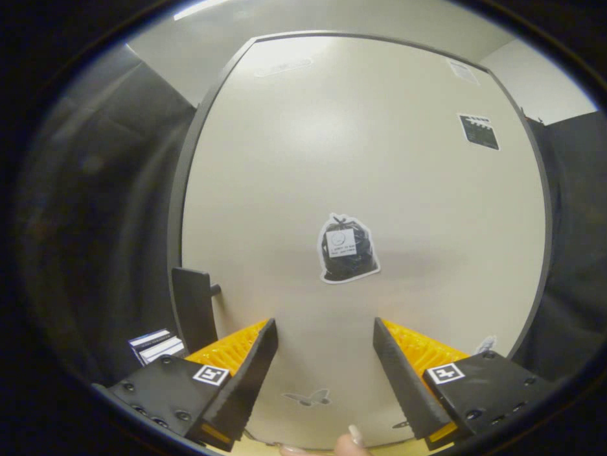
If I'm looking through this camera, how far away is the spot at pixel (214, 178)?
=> 6.1 inches
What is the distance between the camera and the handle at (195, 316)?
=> 4.6 inches
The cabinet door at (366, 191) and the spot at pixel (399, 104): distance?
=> 3.7 inches
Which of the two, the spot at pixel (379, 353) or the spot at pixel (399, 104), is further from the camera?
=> The spot at pixel (399, 104)
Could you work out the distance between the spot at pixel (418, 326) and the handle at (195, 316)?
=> 5.9 inches
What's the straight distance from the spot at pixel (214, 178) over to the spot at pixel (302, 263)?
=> 4.0 inches
